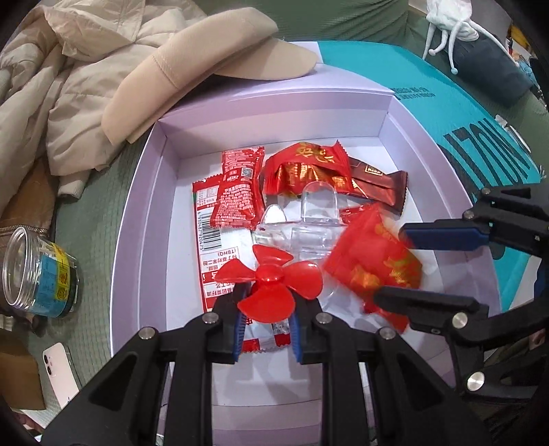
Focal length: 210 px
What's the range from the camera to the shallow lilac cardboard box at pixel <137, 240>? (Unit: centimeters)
about 11.7 cm
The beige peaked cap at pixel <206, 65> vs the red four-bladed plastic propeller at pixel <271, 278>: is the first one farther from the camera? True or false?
true
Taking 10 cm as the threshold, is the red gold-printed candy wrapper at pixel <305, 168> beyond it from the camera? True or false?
true
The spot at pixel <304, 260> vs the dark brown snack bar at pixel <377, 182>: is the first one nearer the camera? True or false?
true
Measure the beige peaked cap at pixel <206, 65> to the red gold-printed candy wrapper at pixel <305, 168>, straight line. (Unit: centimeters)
about 11.1 cm
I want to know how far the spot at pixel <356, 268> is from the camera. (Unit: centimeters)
about 10.3 cm
